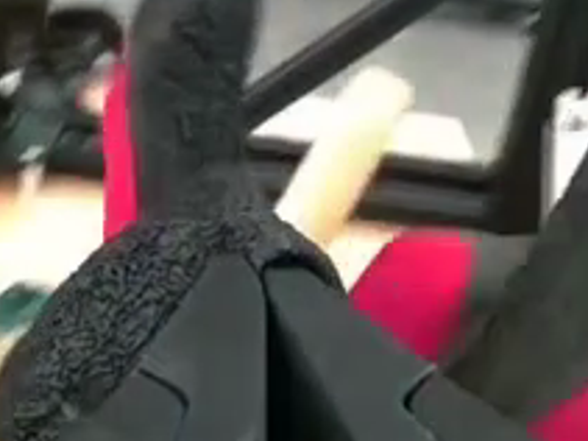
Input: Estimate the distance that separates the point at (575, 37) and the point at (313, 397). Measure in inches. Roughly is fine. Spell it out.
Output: twenty inches
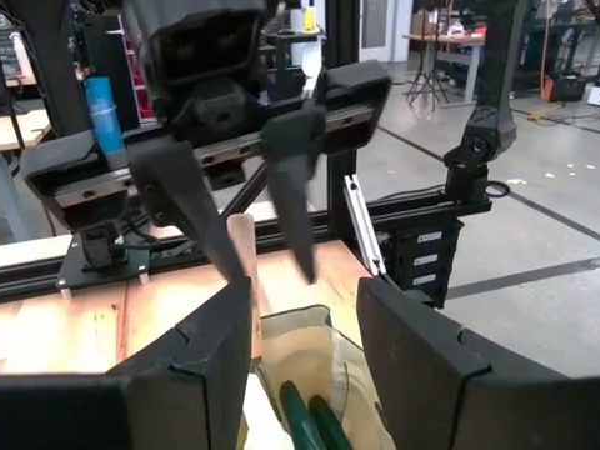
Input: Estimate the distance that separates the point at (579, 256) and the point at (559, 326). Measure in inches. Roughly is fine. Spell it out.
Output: twenty-six inches
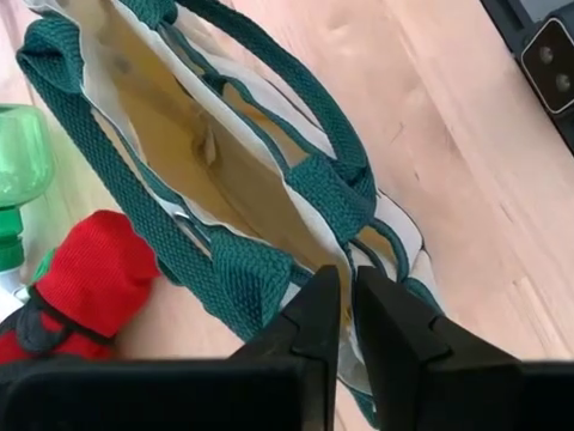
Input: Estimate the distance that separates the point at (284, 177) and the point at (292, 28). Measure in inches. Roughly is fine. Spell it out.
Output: eight inches
